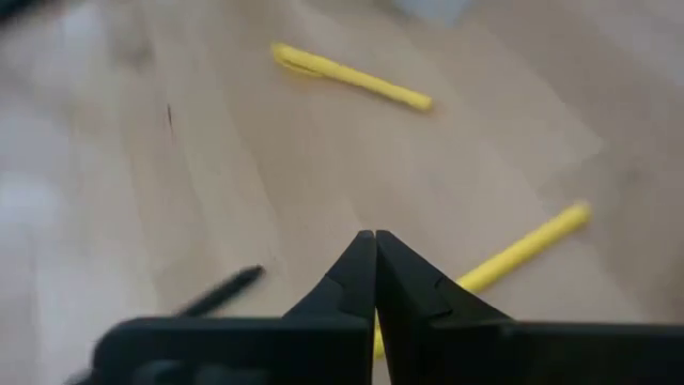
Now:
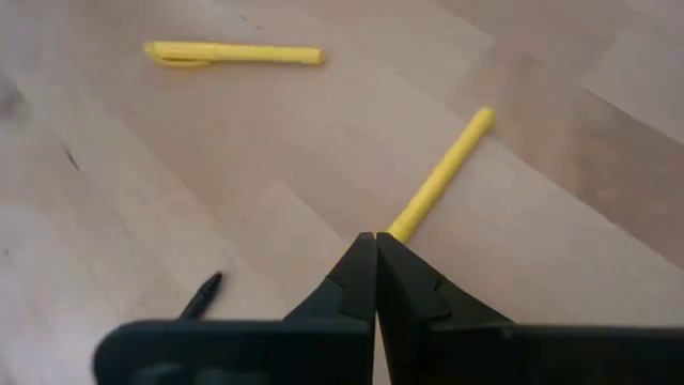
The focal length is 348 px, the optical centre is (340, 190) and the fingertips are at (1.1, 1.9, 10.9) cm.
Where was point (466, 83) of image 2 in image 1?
[564, 178]
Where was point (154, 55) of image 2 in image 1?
[277, 55]
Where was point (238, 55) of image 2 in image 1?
[354, 79]
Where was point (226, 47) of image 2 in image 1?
[344, 69]
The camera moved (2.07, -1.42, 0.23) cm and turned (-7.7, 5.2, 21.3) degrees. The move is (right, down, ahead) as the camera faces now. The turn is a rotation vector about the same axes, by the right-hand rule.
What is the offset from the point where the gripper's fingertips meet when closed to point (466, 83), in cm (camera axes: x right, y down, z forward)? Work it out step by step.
Match in image 1: (564, 178)
Lens distortion: small
Corrected for the turn = (564, 178) rotated by (7.7, -5.2, -21.3) degrees = (501, 60)
Parallax in x = 501 - 466 = 35 px
Pixels from centre = 501 - 340 = 161 px
Depth = (focal length * move right - pixels from centre * move ahead) / parallax = (348 * 2.07 - 161 * 0.23) / 35 = (720.36 - 37.03) / 35 = 683.33 / 35 = 19.5 cm
Right of the camera = (x - centre x) * depth / focal length = (466 - 340) * 19.5 / 348 = 7.1 cm
Down from the camera = (y - centre y) * depth / focal length = (83 - 190) * 19.5 / 348 = -6.0 cm
From the fingertips = (right, down, depth) - fingertips = (7.1, -6.0, 19.5) - (1.1, 1.9, 10.9) = (6.0, -7.9, 8.6) cm
If I closed now, would that point be between the fingertips? no
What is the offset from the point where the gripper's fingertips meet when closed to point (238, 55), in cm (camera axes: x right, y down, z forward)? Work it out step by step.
Match in image 1: (354, 79)
Lens distortion: small
Corrected for the turn = (354, 79) rotated by (7.7, -5.2, -21.3) degrees = (270, 34)
Parallax in x = 270 - 238 = 32 px
Pixels from centre = 270 - 340 = -70 px
Depth = (focal length * move right - pixels from centre * move ahead) / parallax = (348 * 2.07 - (-70) * 0.23) / 32 = (720.36 - (-16.1)) / 32 = 736.46 / 32 = 23.0 cm
Right of the camera = (x - centre x) * depth / focal length = (238 - 340) * 23.0 / 348 = -6.7 cm
Down from the camera = (y - centre y) * depth / focal length = (55 - 190) * 23.0 / 348 = -8.9 cm
From the fingertips = (right, down, depth) - fingertips = (-6.7, -8.9, 23.0) - (1.1, 1.9, 10.9) = (-7.8, -10.8, 12.1) cm
If I closed now, would that point be between the fingertips? no
